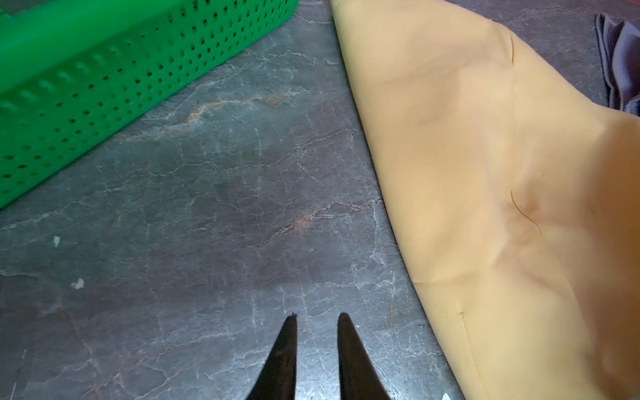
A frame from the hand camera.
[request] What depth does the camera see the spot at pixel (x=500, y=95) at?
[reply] Around 19.3 cm.
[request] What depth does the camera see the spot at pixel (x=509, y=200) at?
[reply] Around 19.6 cm.
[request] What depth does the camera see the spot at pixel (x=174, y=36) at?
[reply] Around 12.2 cm.
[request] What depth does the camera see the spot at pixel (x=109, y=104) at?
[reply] Around 12.6 cm.
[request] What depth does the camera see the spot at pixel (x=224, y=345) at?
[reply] Around 14.9 cm.
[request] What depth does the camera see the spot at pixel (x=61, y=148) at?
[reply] Around 12.7 cm.
